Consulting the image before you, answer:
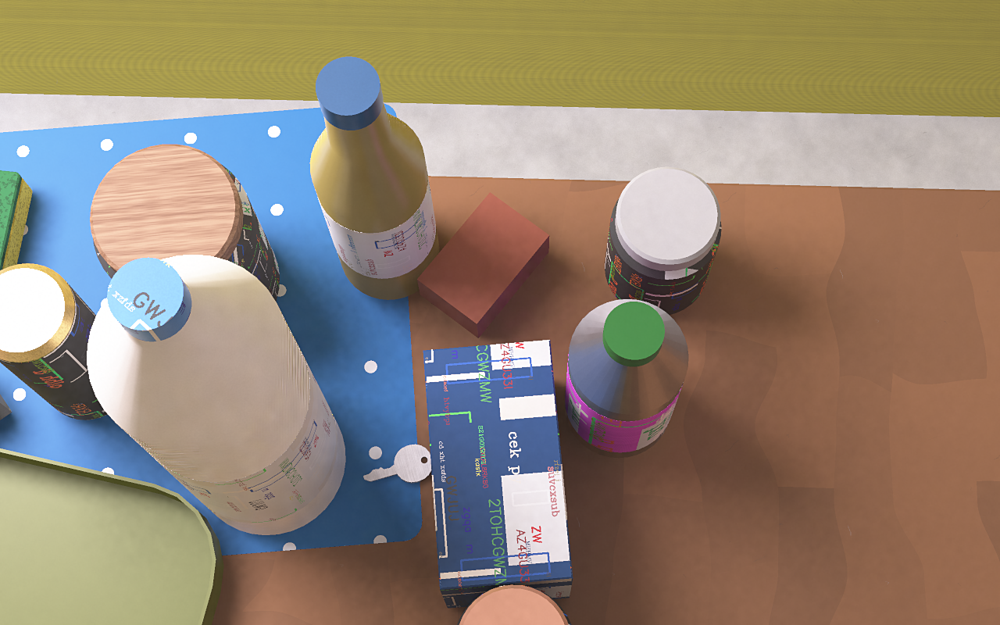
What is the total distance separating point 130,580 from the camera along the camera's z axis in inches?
35.15

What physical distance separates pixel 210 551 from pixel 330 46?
789 mm

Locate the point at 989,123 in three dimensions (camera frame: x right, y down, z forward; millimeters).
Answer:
(520, -201, 1678)

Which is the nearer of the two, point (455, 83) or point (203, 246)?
point (203, 246)

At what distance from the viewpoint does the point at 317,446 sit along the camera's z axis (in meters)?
0.812

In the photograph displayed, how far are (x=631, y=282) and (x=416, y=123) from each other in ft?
2.750

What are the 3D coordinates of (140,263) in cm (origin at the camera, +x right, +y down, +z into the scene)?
(-14.2, -1.9, 62.2)

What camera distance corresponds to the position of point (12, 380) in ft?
3.059

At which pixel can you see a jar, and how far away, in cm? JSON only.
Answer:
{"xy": [662, 239], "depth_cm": 85.2}

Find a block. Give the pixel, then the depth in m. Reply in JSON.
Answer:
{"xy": [483, 265], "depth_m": 0.918}

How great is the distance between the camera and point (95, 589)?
0.892 m

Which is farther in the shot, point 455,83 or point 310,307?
point 455,83

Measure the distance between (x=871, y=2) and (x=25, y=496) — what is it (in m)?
0.910

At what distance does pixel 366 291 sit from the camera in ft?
3.078

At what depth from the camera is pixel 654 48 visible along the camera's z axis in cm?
155.6

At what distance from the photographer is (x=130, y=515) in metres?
0.904

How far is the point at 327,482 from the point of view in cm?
87.4

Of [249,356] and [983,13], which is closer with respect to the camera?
[249,356]

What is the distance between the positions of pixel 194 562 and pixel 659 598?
0.264m
